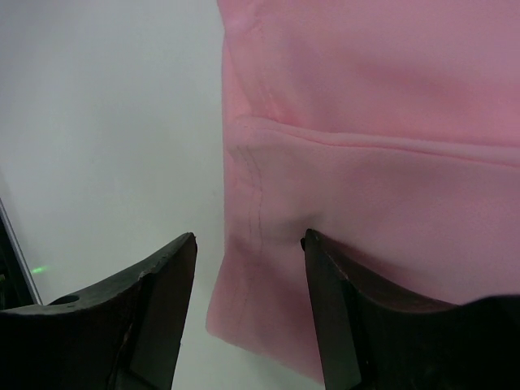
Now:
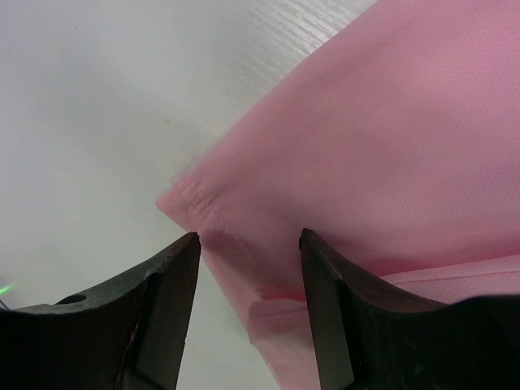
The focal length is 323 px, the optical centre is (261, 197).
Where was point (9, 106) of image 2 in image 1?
[93, 134]
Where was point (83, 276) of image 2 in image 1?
hidden
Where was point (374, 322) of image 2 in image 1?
on the gripper
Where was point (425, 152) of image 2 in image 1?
hidden
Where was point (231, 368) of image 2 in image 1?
out of view
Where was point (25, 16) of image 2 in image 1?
[129, 73]
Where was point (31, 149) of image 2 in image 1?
[99, 175]
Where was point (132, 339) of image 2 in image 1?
on the gripper
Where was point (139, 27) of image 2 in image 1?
[216, 118]
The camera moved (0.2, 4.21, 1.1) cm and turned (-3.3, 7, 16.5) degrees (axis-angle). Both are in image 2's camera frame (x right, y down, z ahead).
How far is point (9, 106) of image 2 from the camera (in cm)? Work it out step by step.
Same point in image 1: (93, 134)
Lens distortion: small
With the camera's turn undone = (93, 134) rotated by (3.3, -7, -16.5) degrees = (23, 170)
Parallax in y = 170 - 106 = 64 px
Pixels from centre = 170 - 197 = -27 px
Depth = (focal length * move down - pixels from centre * move ahead) / parallax = (323 * 4.21 - (-27) * 1.1) / 64 = (1359.83 - (-29.7)) / 64 = 1389.53 / 64 = 21.7 cm
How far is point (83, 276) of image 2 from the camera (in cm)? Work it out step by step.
Same point in image 1: hidden, so can't triangulate
Estimated depth ~ 22.3 cm
